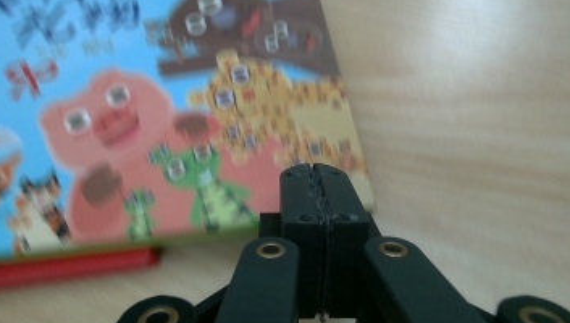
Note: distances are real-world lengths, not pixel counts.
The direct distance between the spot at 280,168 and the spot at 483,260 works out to 77 mm.
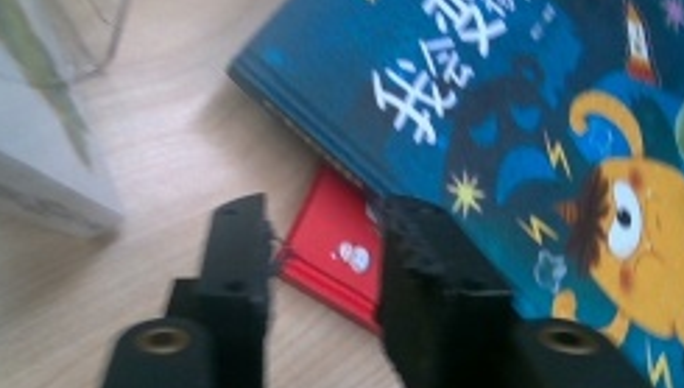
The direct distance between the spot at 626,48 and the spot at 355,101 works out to 154 mm.
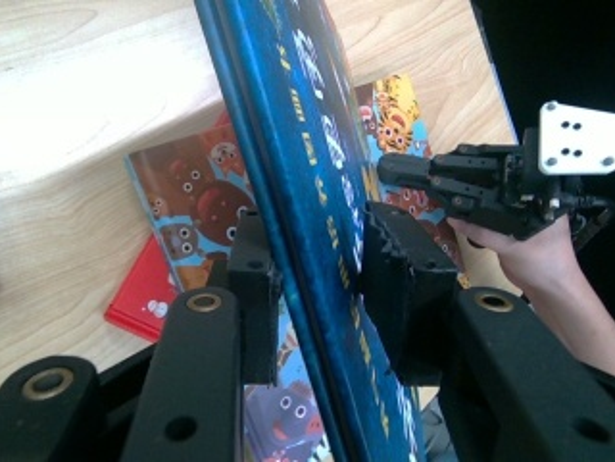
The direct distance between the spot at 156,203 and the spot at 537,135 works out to 274 mm.
